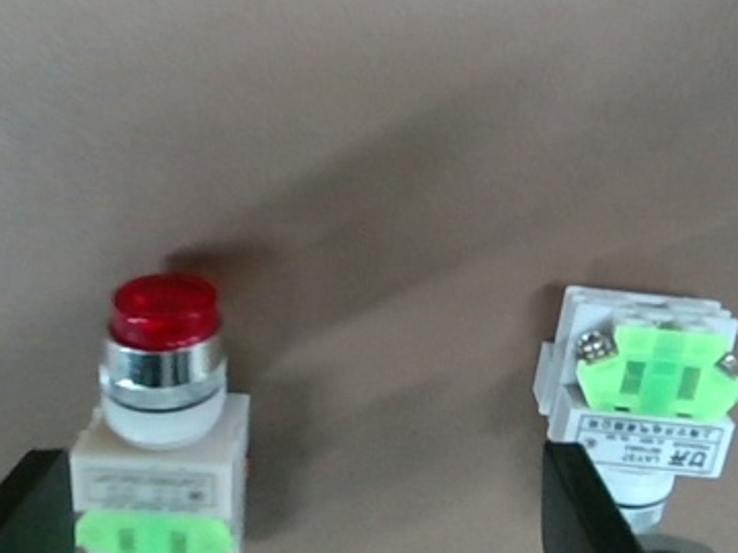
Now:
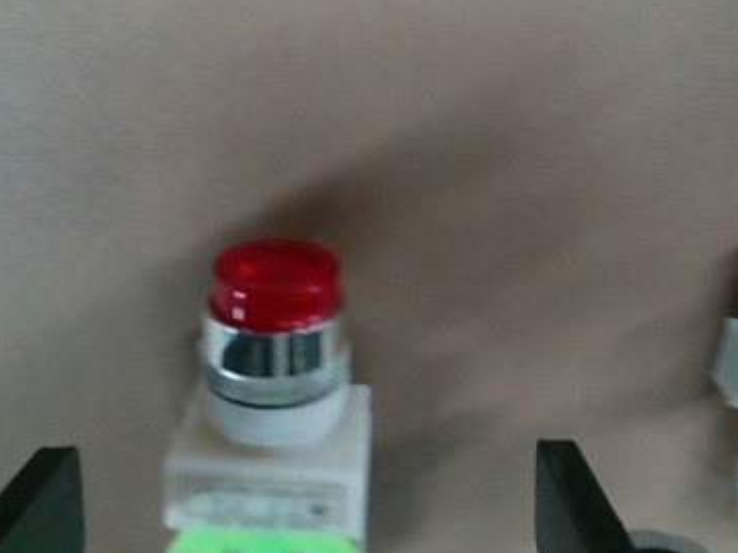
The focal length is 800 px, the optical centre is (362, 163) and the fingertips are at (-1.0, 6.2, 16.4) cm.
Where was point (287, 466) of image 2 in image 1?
[170, 460]
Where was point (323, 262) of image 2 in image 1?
[204, 291]
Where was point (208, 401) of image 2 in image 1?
[108, 407]
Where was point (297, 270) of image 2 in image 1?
[181, 299]
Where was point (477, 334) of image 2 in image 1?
[342, 351]
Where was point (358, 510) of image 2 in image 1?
[229, 496]
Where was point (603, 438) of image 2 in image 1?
[442, 439]
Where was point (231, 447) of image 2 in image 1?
[126, 444]
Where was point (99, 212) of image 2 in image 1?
[21, 249]
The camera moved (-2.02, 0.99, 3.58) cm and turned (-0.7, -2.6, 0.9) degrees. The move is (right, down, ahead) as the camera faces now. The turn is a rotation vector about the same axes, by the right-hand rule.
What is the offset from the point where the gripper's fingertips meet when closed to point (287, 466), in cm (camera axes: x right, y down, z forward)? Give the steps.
In image 1: (170, 460)
Lens distortion: small
Corrected for the turn = (170, 460) rotated by (0.7, 2.6, -0.9) degrees = (213, 449)
Parallax in x = 213 - 287 = -74 px
Pixels from centre = 213 - 362 = -149 px
Depth = (focal length * move right - pixels from centre * move ahead) / parallax = (800 * (-2.02) - (-149) * 3.58) / (-74) = (-1616 - (-533.42)) / (-74) = -1082.58 / (-74) = 14.6 cm
Right of the camera = (x - centre x) * depth / focal length = (287 - 362) * 14.6 / 800 = -1.4 cm
Down from the camera = (y - centre y) * depth / focal length = (466 - 163) * 14.6 / 800 = 5.5 cm
Offset = (right, down, depth) - fingertips = (-1.4, 5.5, 14.6) - (-1.0, 6.2, 16.4) = (-0.4, -0.7, -1.8) cm
If I closed now, would that point be between the fingertips? yes
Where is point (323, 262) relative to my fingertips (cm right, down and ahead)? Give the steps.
In image 1: (204, 291)
Lens distortion: small
Corrected for the turn = (204, 291) rotated by (0.7, 2.6, -0.9) degrees = (244, 282)
Parallax in x = 244 - 323 = -79 px
Pixels from centre = 244 - 362 = -118 px
Depth = (focal length * move right - pixels from centre * move ahead) / parallax = (800 * (-2.02) - (-118) * 3.58) / (-79) = (-1616 - (-422.44)) / (-79) = -1193.56 / (-79) = 15.1 cm
Right of the camera = (x - centre x) * depth / focal length = (323 - 362) * 15.1 / 800 = -0.7 cm
Down from the camera = (y - centre y) * depth / focal length = (262 - 163) * 15.1 / 800 = 1.9 cm
Offset = (right, down, depth) - fingertips = (-0.7, 1.9, 15.1) - (-1.0, 6.2, 16.4) = (0.3, -4.3, -1.3) cm
If I closed now, would that point be between the fingertips? no
